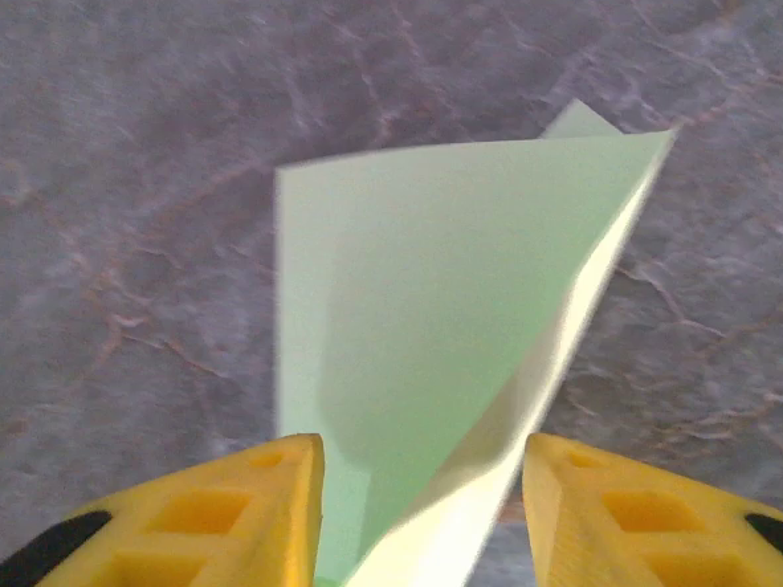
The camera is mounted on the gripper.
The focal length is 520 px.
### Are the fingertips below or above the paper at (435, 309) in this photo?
The fingertips appear below the paper at (435, 309) in the photo.

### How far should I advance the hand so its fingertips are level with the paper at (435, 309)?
Close to 0.036 metres.

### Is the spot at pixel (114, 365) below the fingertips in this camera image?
No.

